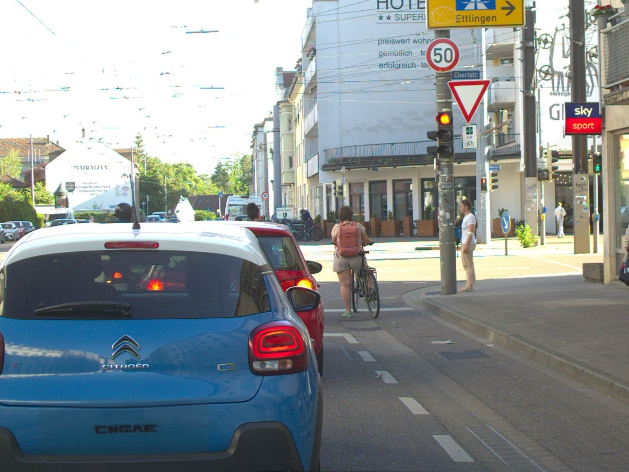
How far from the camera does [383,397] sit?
11383mm

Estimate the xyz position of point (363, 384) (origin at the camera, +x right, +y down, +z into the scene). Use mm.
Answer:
(448, 1339, 12242)

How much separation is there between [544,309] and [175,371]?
13.5 metres

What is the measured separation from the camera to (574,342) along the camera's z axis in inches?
559

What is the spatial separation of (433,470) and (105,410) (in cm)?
307

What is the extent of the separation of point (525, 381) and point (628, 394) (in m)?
1.62

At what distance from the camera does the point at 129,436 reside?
18.1 feet

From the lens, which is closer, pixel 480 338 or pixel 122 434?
pixel 122 434

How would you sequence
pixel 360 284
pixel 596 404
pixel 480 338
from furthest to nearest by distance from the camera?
pixel 360 284, pixel 480 338, pixel 596 404

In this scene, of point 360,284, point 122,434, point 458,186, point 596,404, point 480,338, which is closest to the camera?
point 122,434

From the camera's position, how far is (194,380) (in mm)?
5602

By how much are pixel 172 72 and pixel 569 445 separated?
31.4 m

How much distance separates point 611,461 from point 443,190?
6194 cm

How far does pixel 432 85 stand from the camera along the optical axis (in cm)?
7405

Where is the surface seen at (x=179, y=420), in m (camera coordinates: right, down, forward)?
(-0.56, 0.76, 5.56)

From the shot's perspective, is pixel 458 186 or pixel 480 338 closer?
pixel 480 338

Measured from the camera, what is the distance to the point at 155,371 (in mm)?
5575

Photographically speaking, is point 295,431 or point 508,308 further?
point 508,308

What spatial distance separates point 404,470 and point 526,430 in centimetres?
173

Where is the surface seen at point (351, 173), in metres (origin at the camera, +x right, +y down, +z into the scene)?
(2.06, -3.44, 74.14)

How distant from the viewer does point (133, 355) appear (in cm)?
556

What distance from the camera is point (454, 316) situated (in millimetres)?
19410

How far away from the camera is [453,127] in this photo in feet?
244
